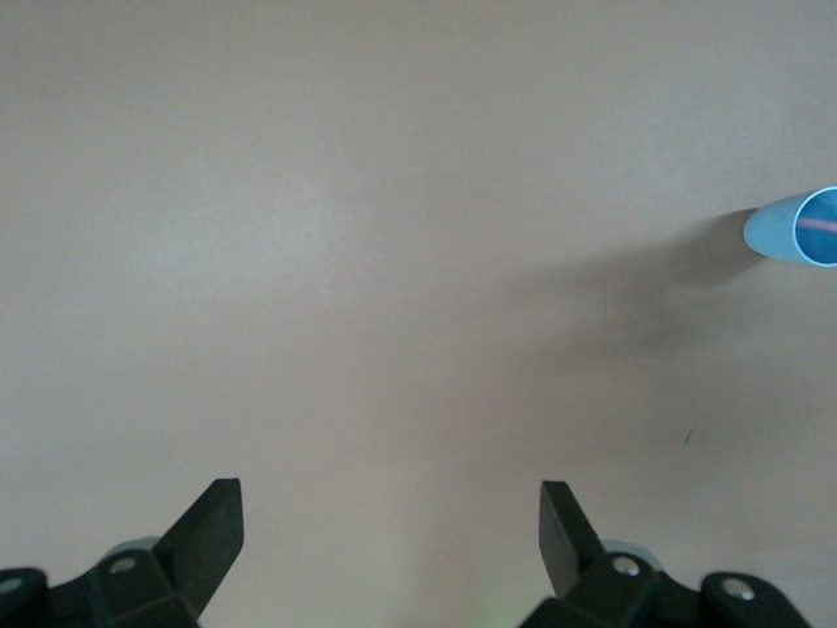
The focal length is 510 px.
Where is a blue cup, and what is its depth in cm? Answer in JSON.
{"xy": [791, 229], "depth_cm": 49.1}
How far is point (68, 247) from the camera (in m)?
0.62
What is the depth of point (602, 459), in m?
0.64
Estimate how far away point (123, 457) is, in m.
0.66
